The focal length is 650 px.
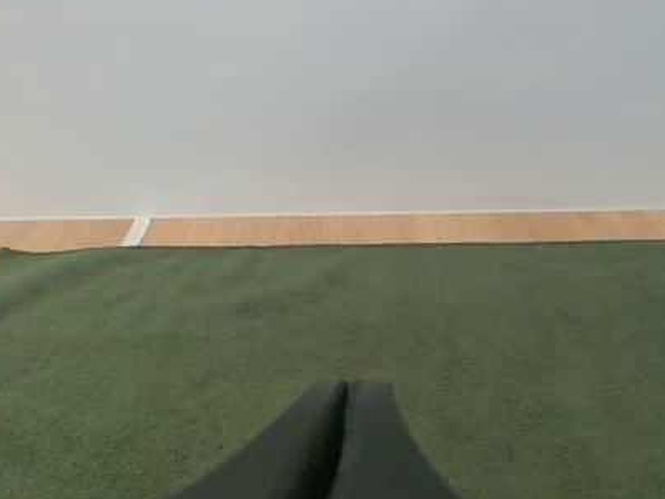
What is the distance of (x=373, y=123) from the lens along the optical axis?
46.1 cm

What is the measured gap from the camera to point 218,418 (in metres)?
0.313

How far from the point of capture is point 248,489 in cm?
7.7

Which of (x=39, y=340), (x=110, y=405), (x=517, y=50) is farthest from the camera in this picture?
(x=517, y=50)

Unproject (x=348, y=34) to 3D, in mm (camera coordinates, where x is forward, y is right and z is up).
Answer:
(429, 11, 143)

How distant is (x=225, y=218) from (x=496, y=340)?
235 mm

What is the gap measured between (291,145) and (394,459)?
0.401 meters

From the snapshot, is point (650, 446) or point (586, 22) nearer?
point (650, 446)

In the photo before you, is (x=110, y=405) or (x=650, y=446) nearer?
(x=650, y=446)

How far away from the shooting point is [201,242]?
18.39 inches

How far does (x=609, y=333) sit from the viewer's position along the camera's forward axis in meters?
0.351

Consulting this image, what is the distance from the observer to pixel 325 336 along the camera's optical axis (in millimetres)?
362

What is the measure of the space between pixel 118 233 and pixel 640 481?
0.376 metres

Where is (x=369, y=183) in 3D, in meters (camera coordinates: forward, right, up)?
(0.486, 0.029, 0.049)

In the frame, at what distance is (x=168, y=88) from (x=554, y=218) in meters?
0.292

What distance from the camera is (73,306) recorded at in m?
0.399

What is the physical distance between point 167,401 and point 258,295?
9.5cm

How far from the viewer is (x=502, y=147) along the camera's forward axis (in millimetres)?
466

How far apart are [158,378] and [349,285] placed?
0.125 m

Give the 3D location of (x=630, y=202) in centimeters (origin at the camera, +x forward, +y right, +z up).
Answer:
(48.4, 23.5, 3.8)

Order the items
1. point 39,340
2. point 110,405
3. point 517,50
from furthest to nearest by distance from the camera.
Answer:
point 517,50, point 39,340, point 110,405

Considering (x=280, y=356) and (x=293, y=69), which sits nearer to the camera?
(x=280, y=356)

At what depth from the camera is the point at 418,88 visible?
44.6cm
